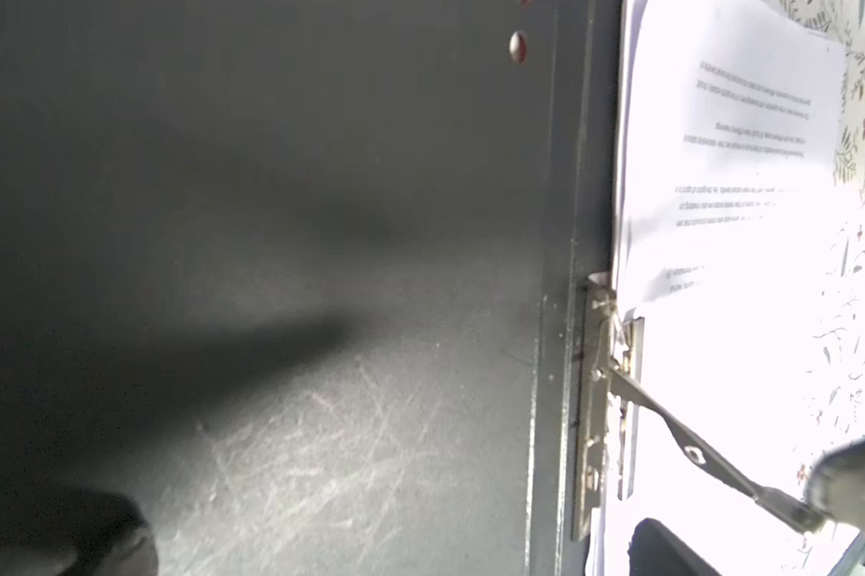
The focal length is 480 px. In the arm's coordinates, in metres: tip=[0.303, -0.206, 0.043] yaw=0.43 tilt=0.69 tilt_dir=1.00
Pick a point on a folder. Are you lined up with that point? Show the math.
Folder: at (224, 141)
Where the gripper would land if it went straight down: (322, 486)
Gap right in the picture ≈ -0.021 m
Gap up in the picture ≈ 0.074 m
Picture right, in the arm's axes = (cos(yaw), sin(yaw)) = (cos(0.43), sin(0.43)) = (0.909, 0.417)
Picture up, in the arm's axes = (-sin(yaw), cos(yaw)) = (-0.417, 0.909)
Move = gap right × picture right + gap up × picture up = -0.021 × (0.909, 0.417) + 0.074 × (-0.417, 0.909) = (-0.050, 0.059) m
Target = tip + move = (0.303, -0.206) + (-0.050, 0.059) = (0.253, -0.147) m
Length of the move = √((-0.050)² + 0.059²) = 0.077 m
Lined up (within 0.02 m)? 0.077 ≥ 0.02, so no
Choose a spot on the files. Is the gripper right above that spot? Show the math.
Files: at (745, 141)
Where the gripper would land if it went straight down: (322, 486)
Gap right in the picture ≈ 0.227 m
Gap up in the picture ≈ 0.093 m
Picture right, in the arm's axes = (cos(yaw), sin(yaw)) = (cos(0.43), sin(0.43)) = (0.909, 0.417)
Picture up, in the arm's axes = (-sin(yaw), cos(yaw)) = (-0.417, 0.909)
Move = gap right × picture right + gap up × picture up = 0.227 × (0.909, 0.417) + 0.093 × (-0.417, 0.909) = (0.168, 0.179) m
Target = tip + move = (0.303, -0.206) + (0.168, 0.179) = (0.471, -0.027) m
Length of the move = √(0.168² + 0.179²) = 0.245 m
Lined up (within 0.02 m)? 0.245 ≥ 0.02, so no
